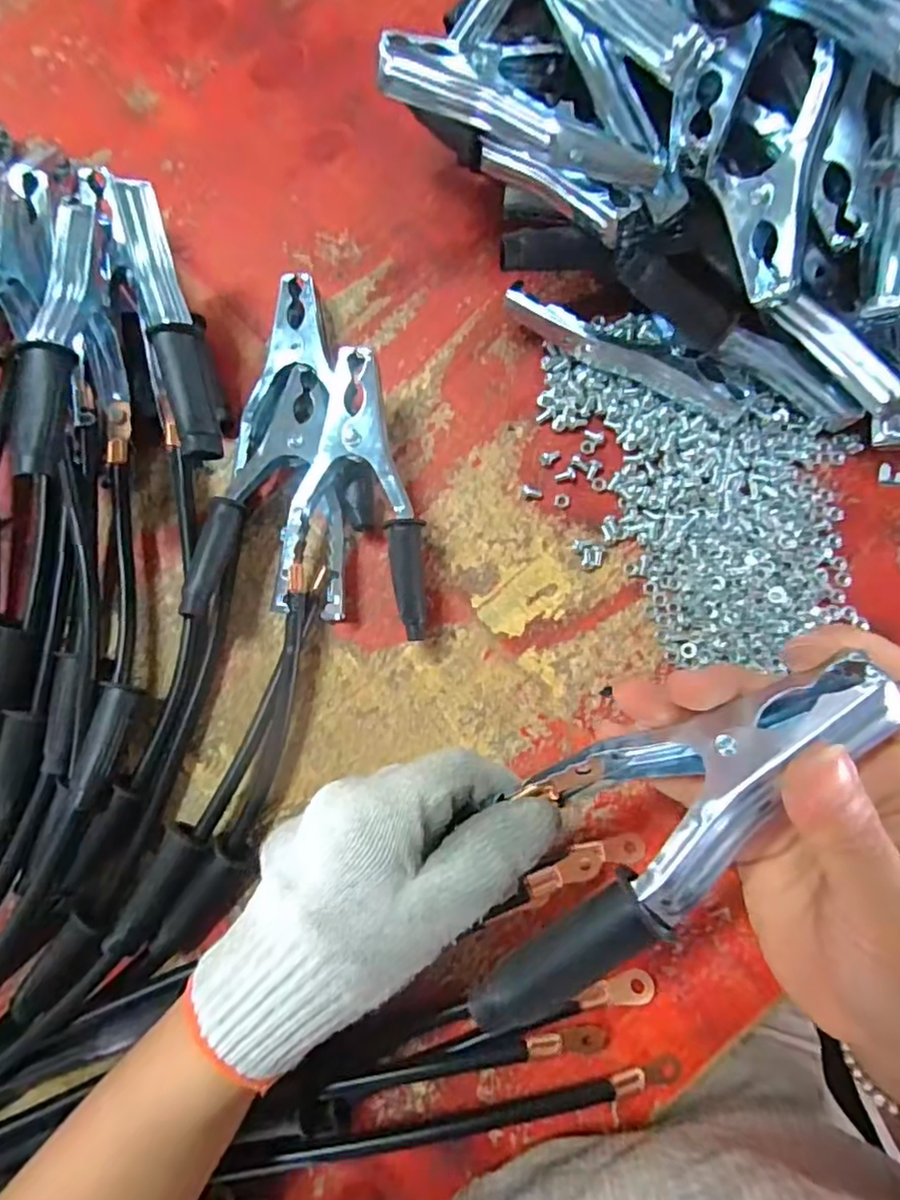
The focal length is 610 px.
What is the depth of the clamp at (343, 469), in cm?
31.9
